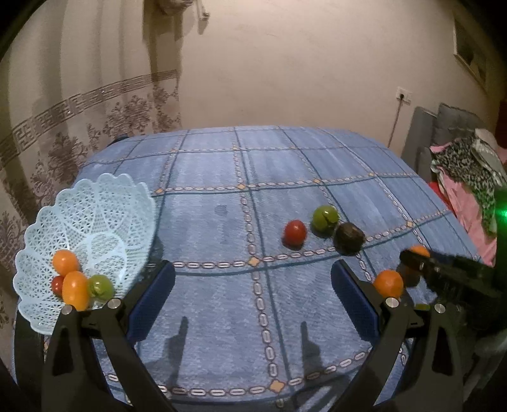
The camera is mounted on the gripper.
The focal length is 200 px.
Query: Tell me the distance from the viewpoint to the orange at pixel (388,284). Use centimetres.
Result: The orange at pixel (388,284) sits about 14.4 centimetres away.
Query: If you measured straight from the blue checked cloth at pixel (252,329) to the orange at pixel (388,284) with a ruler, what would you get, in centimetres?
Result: About 13.6 centimetres, straight-line.
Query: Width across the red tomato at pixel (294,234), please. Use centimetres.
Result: roughly 2.6 centimetres
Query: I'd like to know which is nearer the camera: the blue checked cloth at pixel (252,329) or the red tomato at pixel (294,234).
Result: The blue checked cloth is nearer the lens.
